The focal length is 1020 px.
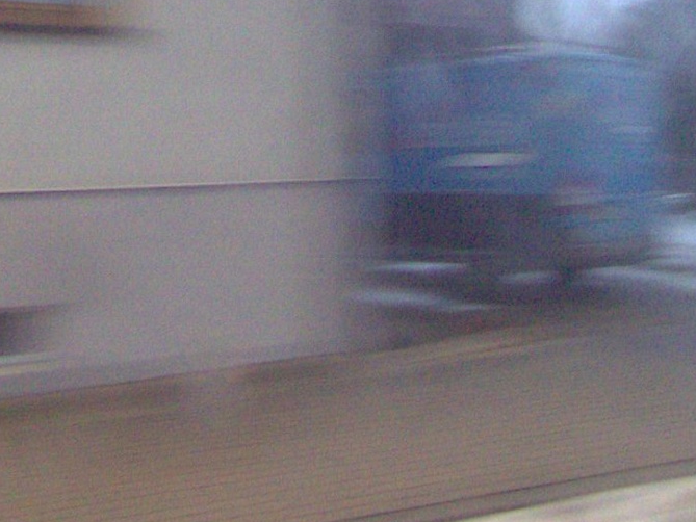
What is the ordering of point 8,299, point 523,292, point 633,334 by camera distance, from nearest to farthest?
point 8,299
point 633,334
point 523,292

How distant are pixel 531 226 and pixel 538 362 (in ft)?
8.20

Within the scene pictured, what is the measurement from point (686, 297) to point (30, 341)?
6665 millimetres

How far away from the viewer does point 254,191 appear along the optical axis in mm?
6801

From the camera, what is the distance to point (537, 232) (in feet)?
30.8

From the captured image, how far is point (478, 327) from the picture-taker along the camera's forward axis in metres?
8.26

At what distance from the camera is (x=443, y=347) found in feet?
27.3

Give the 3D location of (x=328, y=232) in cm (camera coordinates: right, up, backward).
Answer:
(-14, 19, -706)

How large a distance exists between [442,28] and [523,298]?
8.74 meters

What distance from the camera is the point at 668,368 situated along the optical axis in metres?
6.98

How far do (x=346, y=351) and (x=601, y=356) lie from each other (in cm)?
179

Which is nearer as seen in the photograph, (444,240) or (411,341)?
(411,341)

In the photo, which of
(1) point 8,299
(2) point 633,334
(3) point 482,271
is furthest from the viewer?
(3) point 482,271

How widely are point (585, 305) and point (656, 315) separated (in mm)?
923

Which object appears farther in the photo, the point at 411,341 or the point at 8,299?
the point at 411,341

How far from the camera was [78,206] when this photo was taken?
6.06 meters

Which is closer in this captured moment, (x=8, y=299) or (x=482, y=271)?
(x=8, y=299)

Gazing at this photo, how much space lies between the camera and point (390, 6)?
52.5 ft

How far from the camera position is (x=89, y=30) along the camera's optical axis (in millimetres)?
6212

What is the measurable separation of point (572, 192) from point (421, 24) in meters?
8.83

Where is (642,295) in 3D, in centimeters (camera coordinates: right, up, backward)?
(294, -32, -1040)

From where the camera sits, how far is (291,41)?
271 inches

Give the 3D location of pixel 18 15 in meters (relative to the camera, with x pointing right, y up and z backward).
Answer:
(-1.97, 1.41, -5.98)
